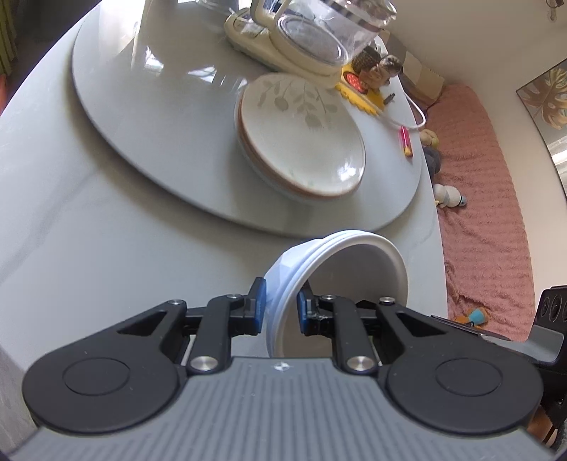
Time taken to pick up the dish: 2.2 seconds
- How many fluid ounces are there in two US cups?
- Two US cups hold 16 US fluid ounces.
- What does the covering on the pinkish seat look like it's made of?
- Fabric
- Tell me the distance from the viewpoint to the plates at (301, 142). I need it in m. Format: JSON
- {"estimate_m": 0.353}
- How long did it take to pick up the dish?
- 2.2 seconds
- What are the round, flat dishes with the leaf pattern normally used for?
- Serving food
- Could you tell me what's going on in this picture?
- A black gripper is by a white bowl-like dish at a pale table, with patterned plates and a cream appliance on a raised round surface and a pinkish cushioned seat beyond.
